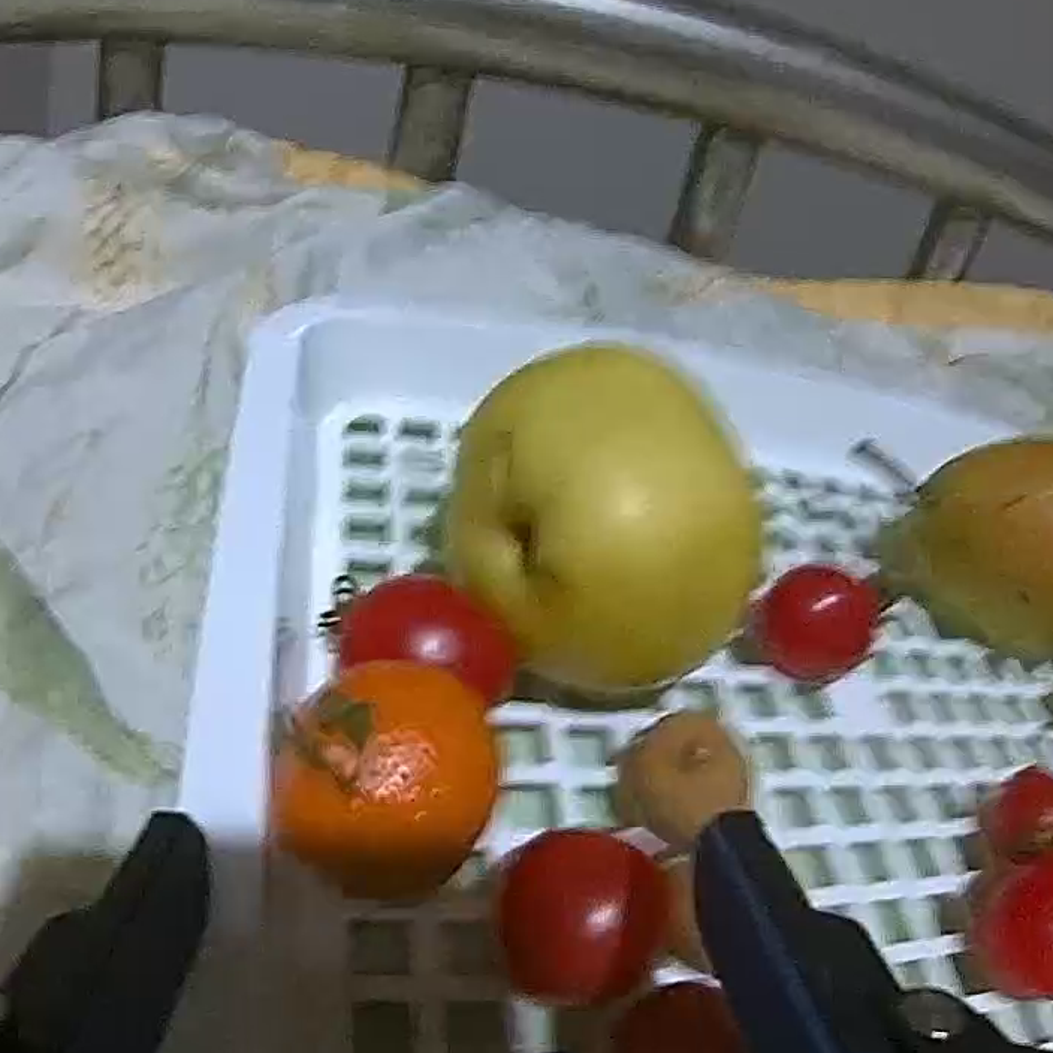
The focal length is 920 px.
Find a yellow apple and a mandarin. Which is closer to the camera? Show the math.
Yellow apple: pixel (606, 518), depth: about 16.3 cm
Mandarin: pixel (385, 780), depth: about 13.6 cm
Comparison: 13.6 < 16.3
Closer: mandarin
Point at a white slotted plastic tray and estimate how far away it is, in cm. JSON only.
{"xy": [240, 608], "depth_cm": 17.1}
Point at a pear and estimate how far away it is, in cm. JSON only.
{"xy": [1025, 548], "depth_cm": 21.8}
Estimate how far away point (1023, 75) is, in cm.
120.4
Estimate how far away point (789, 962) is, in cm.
8.3
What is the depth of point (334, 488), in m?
0.241
